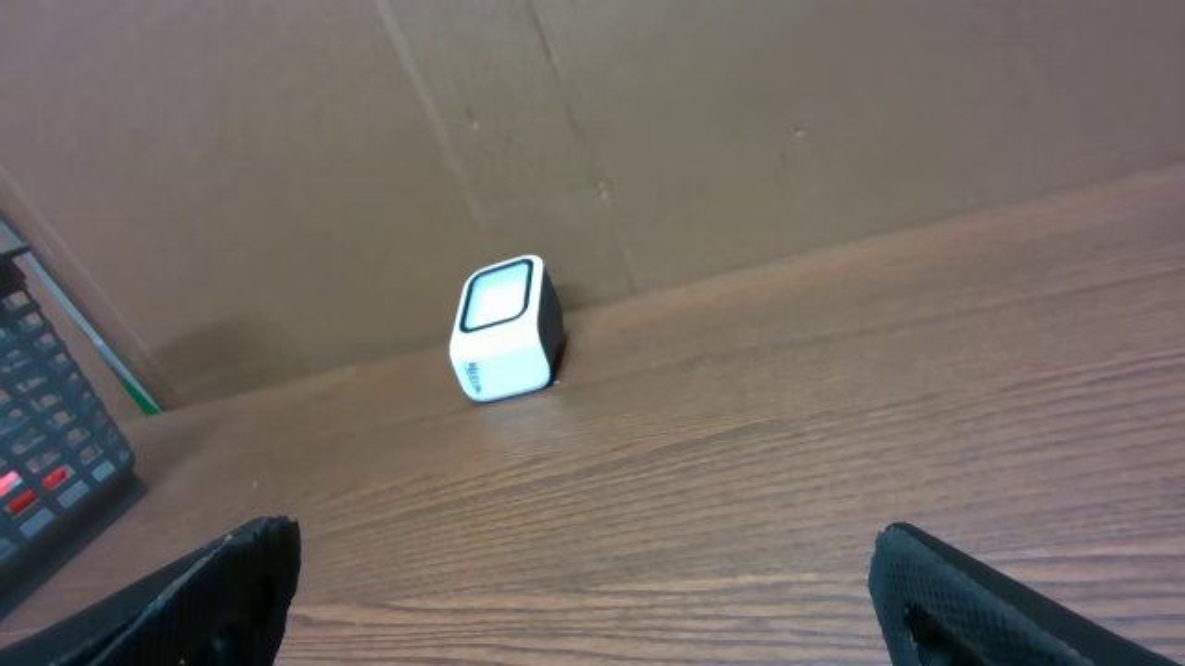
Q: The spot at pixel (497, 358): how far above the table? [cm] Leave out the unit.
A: 4.3
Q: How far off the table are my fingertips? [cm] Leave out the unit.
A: 18.3
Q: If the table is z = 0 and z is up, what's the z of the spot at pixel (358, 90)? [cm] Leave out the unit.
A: 29.1
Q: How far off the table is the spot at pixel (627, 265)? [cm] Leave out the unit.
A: 3.2
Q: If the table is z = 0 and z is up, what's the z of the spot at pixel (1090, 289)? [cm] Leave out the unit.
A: 0.0
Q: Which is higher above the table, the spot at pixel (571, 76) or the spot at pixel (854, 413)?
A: spot at pixel (571, 76)
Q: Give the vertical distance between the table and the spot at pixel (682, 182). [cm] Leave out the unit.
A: 10.1
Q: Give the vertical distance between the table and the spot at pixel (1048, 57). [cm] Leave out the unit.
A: 11.2
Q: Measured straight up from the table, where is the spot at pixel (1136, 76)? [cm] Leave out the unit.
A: 7.7
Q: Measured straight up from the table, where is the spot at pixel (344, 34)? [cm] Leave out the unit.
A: 34.1
